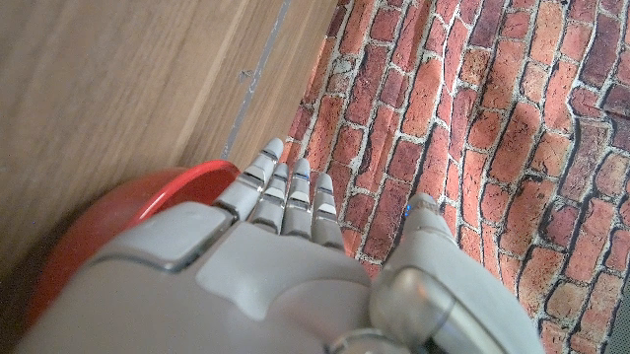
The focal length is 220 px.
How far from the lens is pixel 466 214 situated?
514mm

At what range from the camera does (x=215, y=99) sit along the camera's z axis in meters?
0.216

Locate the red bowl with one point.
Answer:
(127, 221)

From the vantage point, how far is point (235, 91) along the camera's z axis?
245 millimetres

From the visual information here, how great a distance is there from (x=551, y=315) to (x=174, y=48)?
84.9 centimetres

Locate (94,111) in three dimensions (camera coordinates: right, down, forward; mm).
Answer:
(-116, -32, 119)

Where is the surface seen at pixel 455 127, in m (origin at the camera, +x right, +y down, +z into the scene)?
(0.358, -0.115, 0.553)

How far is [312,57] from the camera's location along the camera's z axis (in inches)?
20.70

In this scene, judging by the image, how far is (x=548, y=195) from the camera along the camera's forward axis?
497mm

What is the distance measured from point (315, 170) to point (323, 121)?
0.114 m

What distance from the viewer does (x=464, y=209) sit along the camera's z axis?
1.690 feet

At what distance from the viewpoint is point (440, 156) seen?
1.635 ft

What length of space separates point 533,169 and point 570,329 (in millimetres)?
364

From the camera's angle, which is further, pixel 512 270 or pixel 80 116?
pixel 512 270

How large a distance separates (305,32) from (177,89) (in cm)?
32.0

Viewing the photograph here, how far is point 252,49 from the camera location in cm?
25.4

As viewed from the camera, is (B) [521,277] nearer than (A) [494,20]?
Yes

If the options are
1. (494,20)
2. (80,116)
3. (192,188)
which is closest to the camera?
(80,116)
